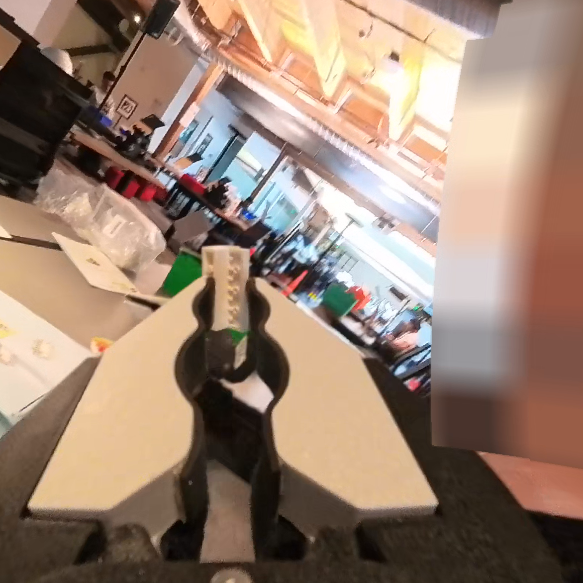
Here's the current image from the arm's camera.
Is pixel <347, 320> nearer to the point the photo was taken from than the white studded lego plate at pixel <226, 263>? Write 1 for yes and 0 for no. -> 0
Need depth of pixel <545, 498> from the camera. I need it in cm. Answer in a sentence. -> The distance between the lens and pixel <545, 498> is 25 cm.
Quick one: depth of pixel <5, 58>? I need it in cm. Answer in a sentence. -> From the lens, pixel <5, 58> is about 231 cm away.
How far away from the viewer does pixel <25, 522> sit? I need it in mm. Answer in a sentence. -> From the viewpoint of this photo, pixel <25, 522> is 54 mm away.
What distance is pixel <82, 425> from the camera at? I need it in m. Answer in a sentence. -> The distance between the lens and pixel <82, 425> is 0.07 m.
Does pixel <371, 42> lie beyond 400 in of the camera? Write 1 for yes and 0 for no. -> 0
